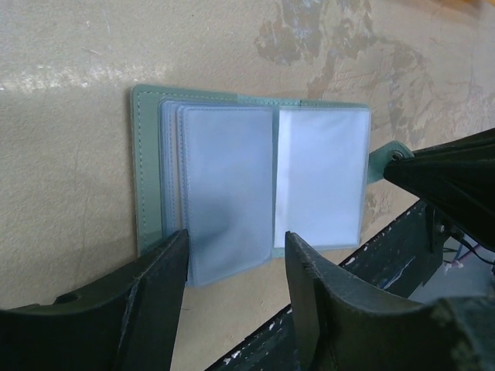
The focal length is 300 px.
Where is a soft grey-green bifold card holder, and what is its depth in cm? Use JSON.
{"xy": [241, 170], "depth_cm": 16.1}
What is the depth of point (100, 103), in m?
0.13
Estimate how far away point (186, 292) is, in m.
0.17
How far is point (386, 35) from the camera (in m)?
0.26
